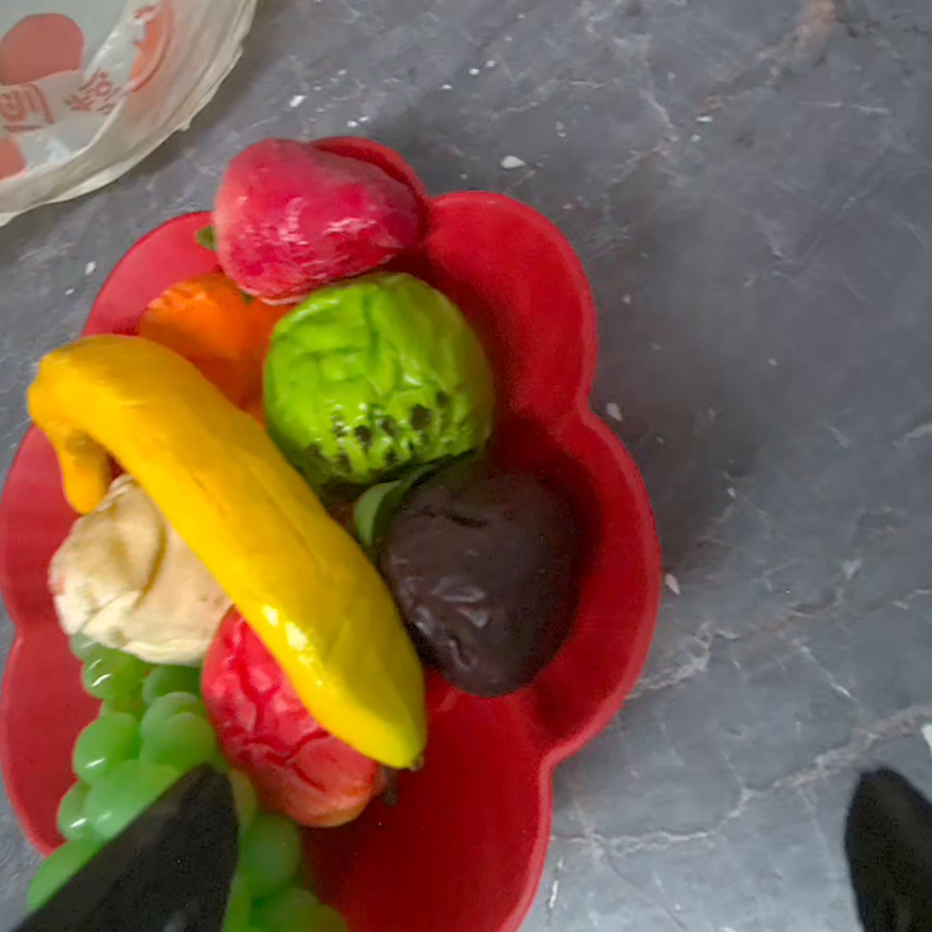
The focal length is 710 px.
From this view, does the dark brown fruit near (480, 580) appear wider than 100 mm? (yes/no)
No.

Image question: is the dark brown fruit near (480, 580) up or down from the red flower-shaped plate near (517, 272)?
Down.

